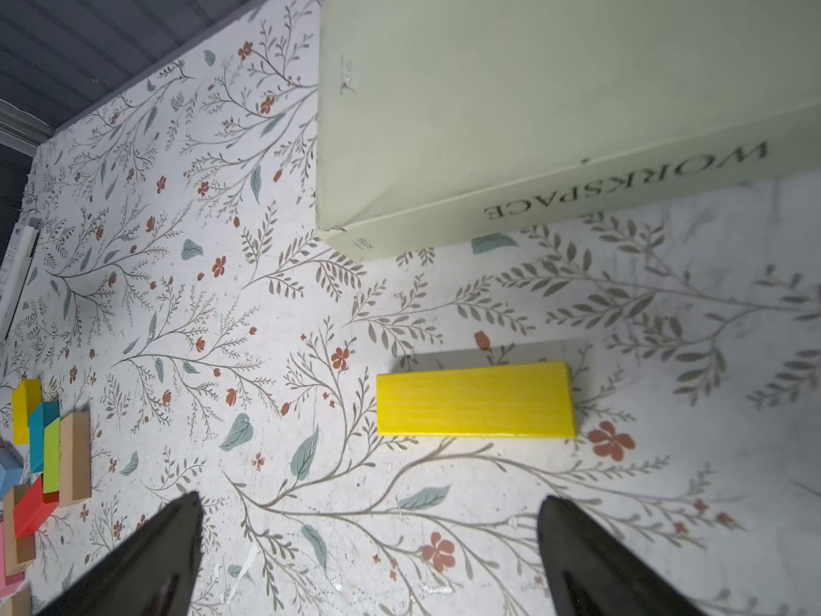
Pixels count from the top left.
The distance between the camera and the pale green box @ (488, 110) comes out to 16 cm.
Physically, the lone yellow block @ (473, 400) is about 9 cm in length.
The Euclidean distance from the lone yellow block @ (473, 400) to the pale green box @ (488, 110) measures 12 cm.
